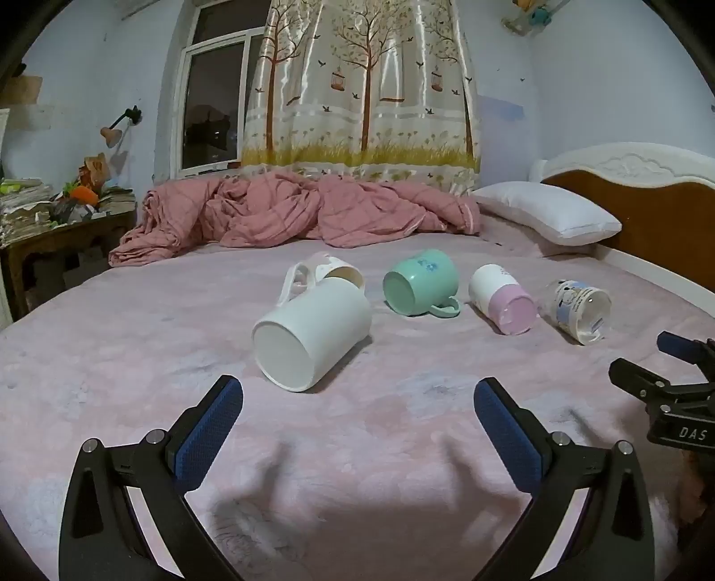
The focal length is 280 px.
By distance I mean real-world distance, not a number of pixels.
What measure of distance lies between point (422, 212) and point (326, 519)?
1134 millimetres

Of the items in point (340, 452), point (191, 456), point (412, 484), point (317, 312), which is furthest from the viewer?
point (317, 312)

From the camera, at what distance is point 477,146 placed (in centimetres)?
115.5

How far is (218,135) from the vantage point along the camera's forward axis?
126.8 cm

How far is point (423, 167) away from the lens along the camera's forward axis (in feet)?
3.91

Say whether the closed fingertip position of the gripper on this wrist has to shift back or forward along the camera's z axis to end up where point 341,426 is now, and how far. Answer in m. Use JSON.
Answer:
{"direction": "forward", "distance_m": 0.065}

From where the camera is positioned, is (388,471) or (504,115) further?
(504,115)

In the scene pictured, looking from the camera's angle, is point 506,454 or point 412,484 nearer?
point 506,454

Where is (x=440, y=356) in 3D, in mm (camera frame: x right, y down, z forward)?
(94, 64, 293)

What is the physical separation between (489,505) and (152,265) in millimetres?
979

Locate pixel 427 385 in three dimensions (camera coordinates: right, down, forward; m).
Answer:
(0.068, 0.081, 0.245)

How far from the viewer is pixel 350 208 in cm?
102.4

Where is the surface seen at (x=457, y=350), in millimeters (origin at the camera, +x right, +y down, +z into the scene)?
(119, 61, 305)

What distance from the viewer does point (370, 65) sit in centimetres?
105.8

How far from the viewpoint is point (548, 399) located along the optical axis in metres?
0.20

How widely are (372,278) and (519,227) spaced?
76.6 centimetres

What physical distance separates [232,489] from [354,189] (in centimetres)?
109.0

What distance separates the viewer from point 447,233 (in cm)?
112.5

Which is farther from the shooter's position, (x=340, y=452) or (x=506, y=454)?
(x=340, y=452)

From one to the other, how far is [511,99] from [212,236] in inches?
69.23

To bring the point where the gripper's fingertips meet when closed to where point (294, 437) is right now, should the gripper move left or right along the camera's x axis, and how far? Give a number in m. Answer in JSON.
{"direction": "left", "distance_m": 0.045}

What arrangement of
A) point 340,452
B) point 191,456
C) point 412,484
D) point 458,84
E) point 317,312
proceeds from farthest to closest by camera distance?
point 458,84, point 317,312, point 340,452, point 412,484, point 191,456

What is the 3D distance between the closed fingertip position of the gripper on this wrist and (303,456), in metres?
0.09

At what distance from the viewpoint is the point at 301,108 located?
105.7cm

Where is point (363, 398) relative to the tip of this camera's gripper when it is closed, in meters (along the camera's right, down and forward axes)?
(0.006, 0.052, 0.100)

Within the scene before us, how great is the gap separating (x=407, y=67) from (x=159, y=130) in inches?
56.70

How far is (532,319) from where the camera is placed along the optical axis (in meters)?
0.33
